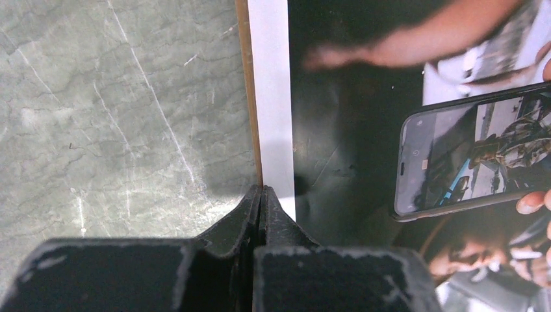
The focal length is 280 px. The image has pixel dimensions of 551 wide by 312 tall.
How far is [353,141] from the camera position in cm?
14.6

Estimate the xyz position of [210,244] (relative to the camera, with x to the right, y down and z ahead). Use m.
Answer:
(-0.017, 0.023, 0.075)

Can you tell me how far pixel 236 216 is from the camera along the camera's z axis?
9.8cm

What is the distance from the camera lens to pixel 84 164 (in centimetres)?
13.9

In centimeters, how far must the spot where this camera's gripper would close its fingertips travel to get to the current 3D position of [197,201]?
3.7

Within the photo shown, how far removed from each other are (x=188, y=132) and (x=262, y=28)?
60 millimetres

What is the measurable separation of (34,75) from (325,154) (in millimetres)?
138

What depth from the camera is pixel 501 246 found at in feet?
0.611

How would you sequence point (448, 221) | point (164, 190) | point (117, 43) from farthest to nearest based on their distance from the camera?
point (448, 221)
point (164, 190)
point (117, 43)

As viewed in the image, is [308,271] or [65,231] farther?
[65,231]

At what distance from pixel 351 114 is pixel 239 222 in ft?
0.266

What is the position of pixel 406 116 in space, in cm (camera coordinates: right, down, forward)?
(6.8, -2.1, 14.4)

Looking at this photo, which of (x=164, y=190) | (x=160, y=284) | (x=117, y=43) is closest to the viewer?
(x=160, y=284)

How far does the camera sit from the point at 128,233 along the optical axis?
0.514 feet

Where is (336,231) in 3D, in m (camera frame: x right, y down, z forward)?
(0.037, 0.044, 0.168)

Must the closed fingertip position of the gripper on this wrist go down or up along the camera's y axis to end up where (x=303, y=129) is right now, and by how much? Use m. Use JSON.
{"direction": "up", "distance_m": 0.032}

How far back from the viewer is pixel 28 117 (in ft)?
0.417

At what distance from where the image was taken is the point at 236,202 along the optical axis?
0.513ft

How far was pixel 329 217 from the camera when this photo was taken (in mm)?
164

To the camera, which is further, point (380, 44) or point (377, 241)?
point (377, 241)

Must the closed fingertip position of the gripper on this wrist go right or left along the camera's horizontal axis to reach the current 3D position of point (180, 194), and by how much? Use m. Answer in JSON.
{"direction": "left", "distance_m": 0.044}

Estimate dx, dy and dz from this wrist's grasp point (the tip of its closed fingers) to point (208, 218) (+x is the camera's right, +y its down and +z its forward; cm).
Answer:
(-3.1, 1.7, 0.9)

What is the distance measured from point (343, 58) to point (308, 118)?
0.105 ft

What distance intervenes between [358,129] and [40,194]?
167 millimetres

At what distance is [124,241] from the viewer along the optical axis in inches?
1.34

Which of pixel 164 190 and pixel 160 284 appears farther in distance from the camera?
pixel 164 190

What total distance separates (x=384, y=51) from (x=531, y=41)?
0.238 ft
